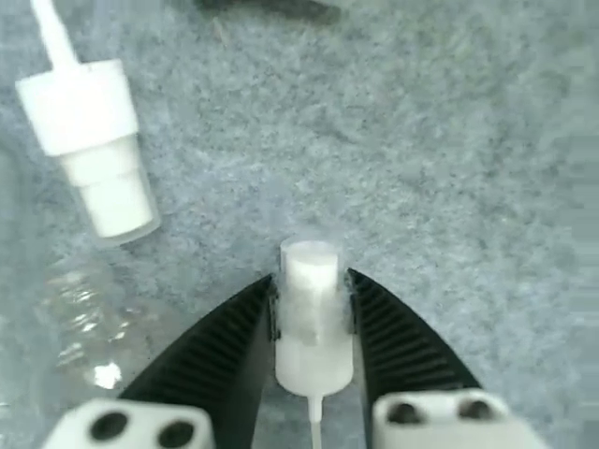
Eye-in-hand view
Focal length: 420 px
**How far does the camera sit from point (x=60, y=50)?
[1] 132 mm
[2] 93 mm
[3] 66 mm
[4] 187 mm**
2

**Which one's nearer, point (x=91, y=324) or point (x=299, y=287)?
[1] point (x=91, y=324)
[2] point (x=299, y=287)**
2

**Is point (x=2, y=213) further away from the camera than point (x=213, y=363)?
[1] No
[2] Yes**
2

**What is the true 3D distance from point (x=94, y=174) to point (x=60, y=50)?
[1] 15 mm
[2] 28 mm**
2

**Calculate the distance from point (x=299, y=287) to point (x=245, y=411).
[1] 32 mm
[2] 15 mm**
1

